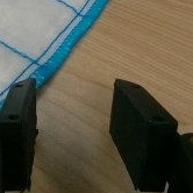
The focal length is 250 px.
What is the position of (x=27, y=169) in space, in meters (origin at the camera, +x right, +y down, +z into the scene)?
(-0.020, 0.021, 0.072)

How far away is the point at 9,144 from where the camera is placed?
0.068 metres

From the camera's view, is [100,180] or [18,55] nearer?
[100,180]

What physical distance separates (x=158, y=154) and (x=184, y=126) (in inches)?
2.27

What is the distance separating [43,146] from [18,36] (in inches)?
2.62

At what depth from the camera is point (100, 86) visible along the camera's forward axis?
5.13 inches

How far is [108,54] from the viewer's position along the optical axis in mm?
141

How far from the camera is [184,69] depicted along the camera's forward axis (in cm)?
14.3

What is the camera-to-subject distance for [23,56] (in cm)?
13.2

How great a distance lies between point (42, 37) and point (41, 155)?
0.068m

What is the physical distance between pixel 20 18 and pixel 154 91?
0.087 m

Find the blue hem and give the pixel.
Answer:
(59, 59)

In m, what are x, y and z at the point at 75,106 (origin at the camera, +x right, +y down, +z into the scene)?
(-0.011, 0.005, 0.123)

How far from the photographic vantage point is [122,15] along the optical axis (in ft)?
0.518

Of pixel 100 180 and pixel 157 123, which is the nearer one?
pixel 157 123

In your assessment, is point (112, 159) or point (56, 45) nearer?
point (112, 159)

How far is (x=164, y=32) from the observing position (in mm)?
155

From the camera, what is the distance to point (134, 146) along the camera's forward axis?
79mm
